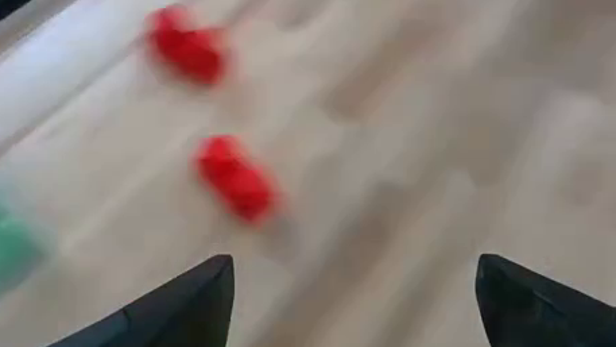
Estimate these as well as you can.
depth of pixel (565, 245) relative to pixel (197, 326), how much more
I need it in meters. 0.269
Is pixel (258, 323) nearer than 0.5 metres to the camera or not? Yes
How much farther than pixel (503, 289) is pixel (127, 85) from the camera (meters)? 0.271
